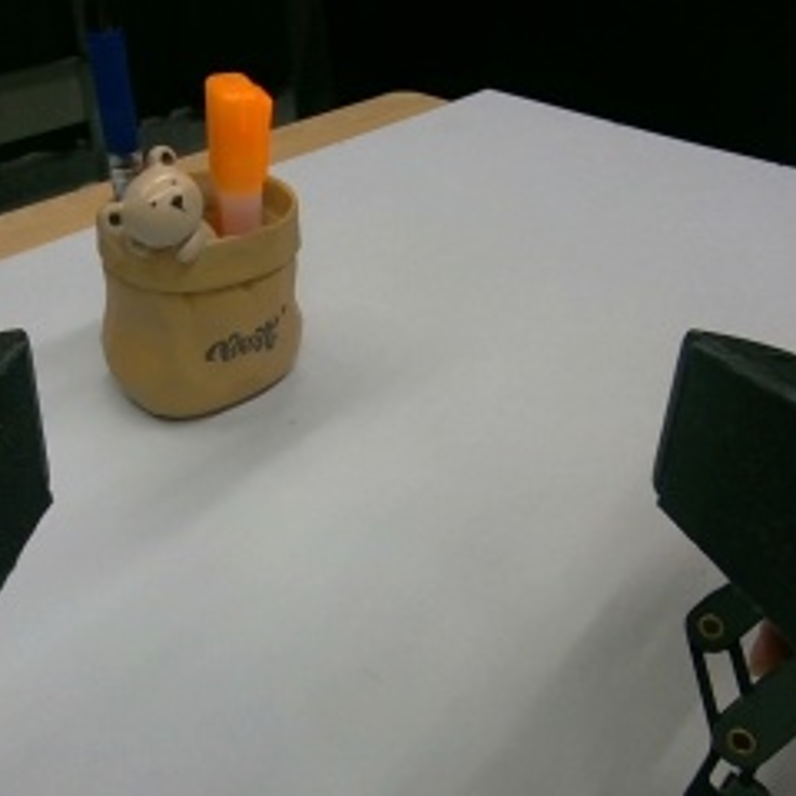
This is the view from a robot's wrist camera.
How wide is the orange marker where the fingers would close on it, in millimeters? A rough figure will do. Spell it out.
Twenty-two millimetres
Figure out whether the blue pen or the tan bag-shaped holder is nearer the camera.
The blue pen
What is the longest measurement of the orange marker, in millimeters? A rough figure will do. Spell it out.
Fifty-four millimetres
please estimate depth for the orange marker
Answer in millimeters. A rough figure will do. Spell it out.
Two hundred forty-seven millimetres
